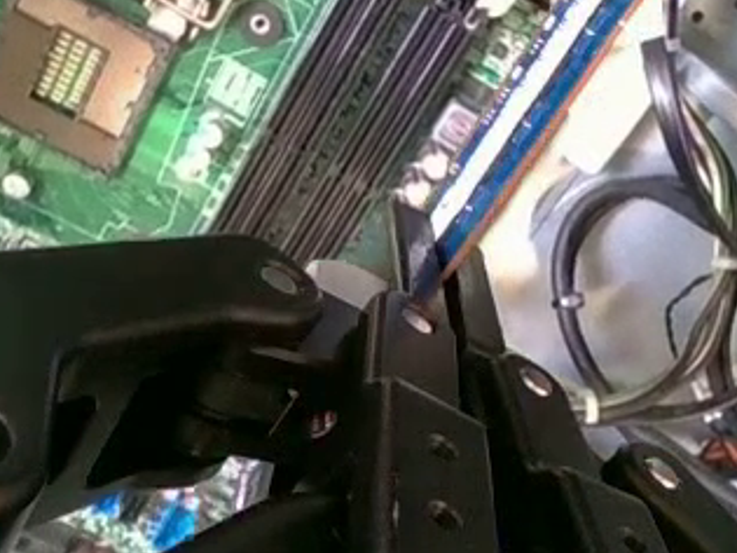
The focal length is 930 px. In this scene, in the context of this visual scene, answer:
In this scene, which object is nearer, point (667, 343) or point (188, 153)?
point (188, 153)

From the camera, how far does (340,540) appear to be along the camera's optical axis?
8.3cm

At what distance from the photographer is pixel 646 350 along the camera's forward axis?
0.973 feet

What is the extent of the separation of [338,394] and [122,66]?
0.159 m

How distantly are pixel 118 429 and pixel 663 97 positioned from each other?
0.528 ft

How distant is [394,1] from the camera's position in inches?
9.16

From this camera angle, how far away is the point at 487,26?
0.239m

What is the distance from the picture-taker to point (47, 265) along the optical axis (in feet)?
0.299

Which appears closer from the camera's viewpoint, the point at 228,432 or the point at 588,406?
the point at 228,432

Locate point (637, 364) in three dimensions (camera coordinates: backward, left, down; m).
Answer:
(-0.299, -0.087, 0.029)

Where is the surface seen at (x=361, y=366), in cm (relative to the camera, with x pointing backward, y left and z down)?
(-11.2, 0.1, 1.1)

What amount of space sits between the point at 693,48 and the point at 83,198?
17.3 cm

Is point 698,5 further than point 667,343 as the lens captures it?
No

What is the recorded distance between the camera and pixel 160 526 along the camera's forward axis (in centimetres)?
31.2

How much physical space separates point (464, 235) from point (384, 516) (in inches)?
3.07

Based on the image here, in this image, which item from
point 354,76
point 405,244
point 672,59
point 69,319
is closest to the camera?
point 69,319

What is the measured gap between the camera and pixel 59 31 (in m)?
0.239

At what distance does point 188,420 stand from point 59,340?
2.5cm

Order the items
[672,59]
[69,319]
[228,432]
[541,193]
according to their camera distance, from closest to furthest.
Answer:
[69,319] < [228,432] < [672,59] < [541,193]

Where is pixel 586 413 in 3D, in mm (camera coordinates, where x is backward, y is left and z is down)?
(-228, -54, 34)

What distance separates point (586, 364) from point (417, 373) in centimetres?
16.7

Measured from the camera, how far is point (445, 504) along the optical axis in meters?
0.083

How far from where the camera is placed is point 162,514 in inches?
12.24
